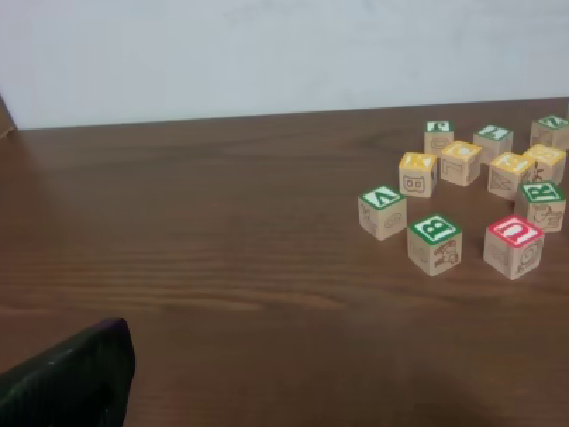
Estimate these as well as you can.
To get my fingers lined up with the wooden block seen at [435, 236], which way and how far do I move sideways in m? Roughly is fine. right 0.06 m
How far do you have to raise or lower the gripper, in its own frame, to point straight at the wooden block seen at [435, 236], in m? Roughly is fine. down 0.11 m
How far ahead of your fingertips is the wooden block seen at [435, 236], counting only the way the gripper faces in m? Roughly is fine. approximately 0.21 m
